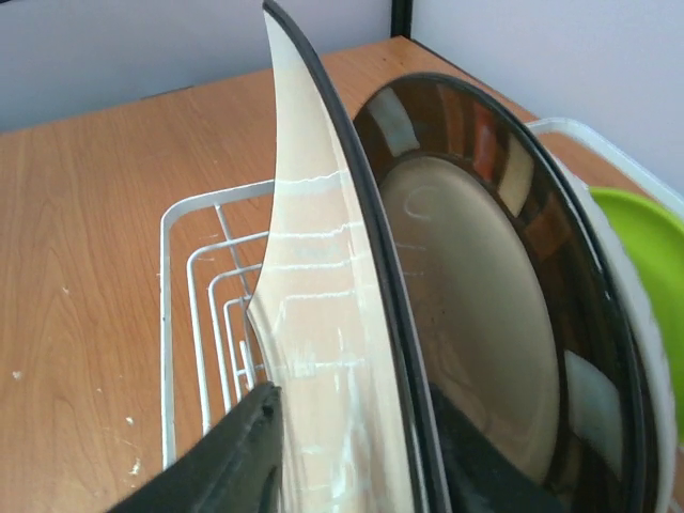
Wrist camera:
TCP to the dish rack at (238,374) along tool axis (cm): 15.9
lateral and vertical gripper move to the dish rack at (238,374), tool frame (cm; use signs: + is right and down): -7.9, 14.6
